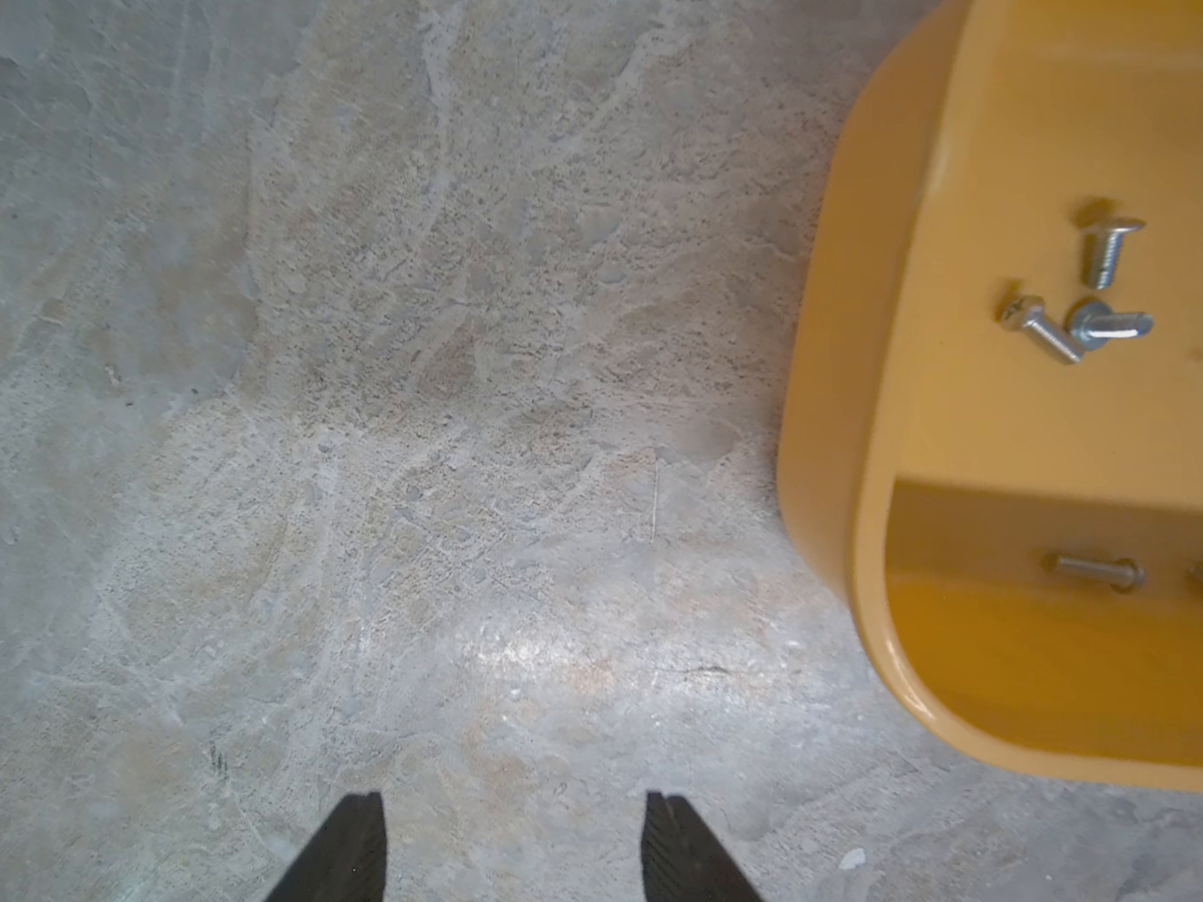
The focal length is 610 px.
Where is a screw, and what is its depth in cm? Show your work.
Position in the image: (1024, 315)
Opposite edges: (1007, 304), (1081, 347)
Span in pixels = √((1081 - 1007)² + (347 - 304)²) = 86 px
Actual span ≈ 2.3 cm
Depth = focal length · actual span / span in pixels = 610 · 2.3 / 86 = 16.3 cm
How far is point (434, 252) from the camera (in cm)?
16.1
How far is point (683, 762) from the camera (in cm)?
19.2
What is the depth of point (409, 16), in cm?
14.9
